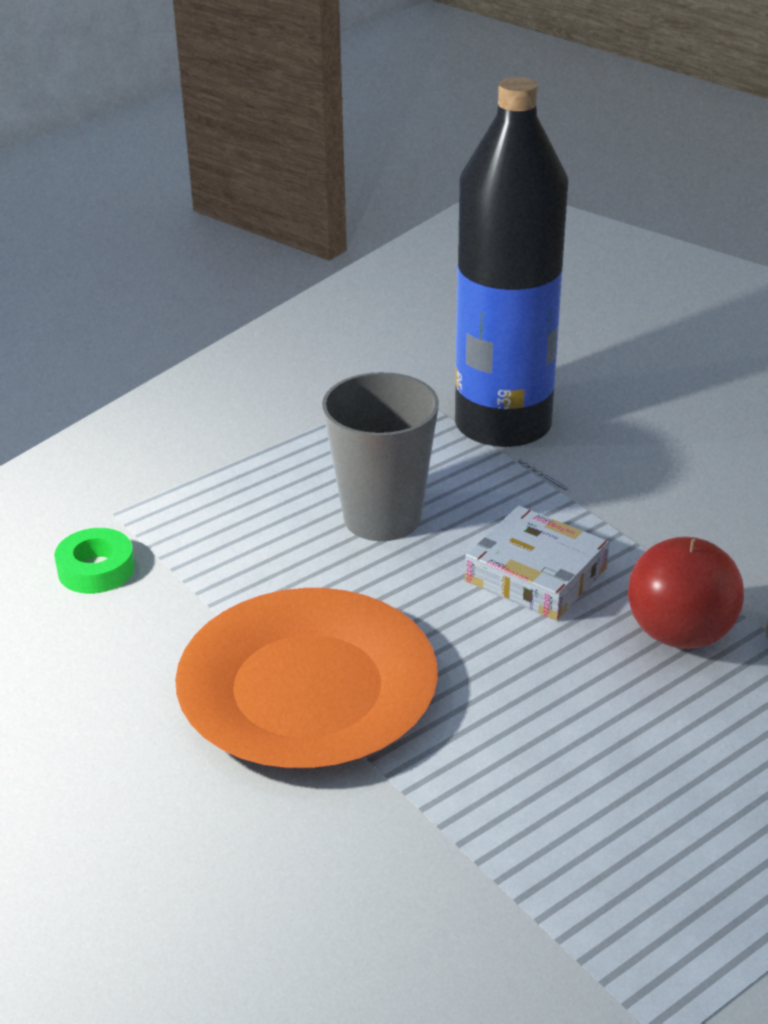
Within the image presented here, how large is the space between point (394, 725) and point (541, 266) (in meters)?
0.414

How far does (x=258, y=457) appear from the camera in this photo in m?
1.277

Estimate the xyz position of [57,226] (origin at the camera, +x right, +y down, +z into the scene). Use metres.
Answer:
(-0.775, -0.677, 3.460)

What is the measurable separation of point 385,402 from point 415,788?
0.349 meters

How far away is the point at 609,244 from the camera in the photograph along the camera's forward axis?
1600 mm

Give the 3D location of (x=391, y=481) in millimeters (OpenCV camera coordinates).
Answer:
(6, -24, 1135)

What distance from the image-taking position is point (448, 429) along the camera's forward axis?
130.9 centimetres

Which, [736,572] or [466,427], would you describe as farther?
[466,427]

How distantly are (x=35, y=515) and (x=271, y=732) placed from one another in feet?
1.098

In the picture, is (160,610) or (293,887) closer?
(293,887)

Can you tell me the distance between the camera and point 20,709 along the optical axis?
103.0cm

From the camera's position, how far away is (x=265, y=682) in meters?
1.042

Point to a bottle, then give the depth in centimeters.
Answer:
(509,275), 118.5 centimeters

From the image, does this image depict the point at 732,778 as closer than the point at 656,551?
Yes

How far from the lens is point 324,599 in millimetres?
1099

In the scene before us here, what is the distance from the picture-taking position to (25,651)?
107.9 centimetres

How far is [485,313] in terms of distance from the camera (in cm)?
121.2

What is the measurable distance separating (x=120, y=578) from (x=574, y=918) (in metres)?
0.453

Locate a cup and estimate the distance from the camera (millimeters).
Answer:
(381, 461), 1119 millimeters
